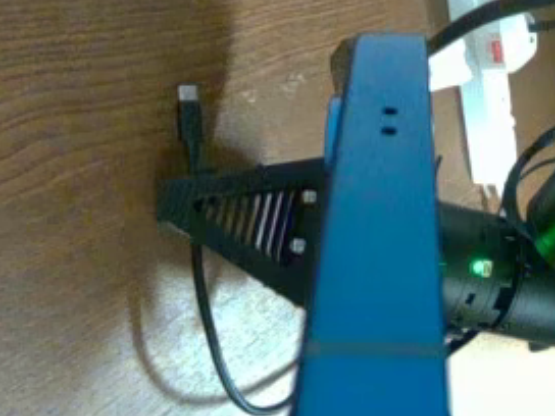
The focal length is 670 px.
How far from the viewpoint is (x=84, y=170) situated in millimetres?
280

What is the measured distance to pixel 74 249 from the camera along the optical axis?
278 mm

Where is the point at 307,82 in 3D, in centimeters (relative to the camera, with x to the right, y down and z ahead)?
(1.9, -7.4, 39.0)

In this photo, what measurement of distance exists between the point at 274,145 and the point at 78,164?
4.71 inches

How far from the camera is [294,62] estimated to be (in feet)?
1.246

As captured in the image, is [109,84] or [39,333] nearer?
[39,333]

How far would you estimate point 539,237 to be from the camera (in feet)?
0.856

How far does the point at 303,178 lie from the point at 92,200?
0.085 m

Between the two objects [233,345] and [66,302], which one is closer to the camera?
[66,302]

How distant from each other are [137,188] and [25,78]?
6.4cm

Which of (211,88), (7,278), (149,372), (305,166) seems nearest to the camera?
(7,278)

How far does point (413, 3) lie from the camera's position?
486 millimetres

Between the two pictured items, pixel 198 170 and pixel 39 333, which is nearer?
pixel 39 333

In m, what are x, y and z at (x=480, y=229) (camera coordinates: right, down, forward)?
(0.090, 0.010, 0.283)

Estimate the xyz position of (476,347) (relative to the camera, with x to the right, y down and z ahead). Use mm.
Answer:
(181, 127, 584)

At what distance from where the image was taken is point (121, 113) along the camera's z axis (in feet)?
0.962

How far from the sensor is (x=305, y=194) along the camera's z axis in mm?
284

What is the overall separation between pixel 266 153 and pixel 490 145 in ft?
0.889

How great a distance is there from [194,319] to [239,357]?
0.039 metres

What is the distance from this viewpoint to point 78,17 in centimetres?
27.7

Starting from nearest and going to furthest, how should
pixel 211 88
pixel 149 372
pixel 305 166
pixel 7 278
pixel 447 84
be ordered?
pixel 7 278 < pixel 305 166 < pixel 149 372 < pixel 211 88 < pixel 447 84

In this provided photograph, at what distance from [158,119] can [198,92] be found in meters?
0.029

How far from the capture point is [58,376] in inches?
10.74
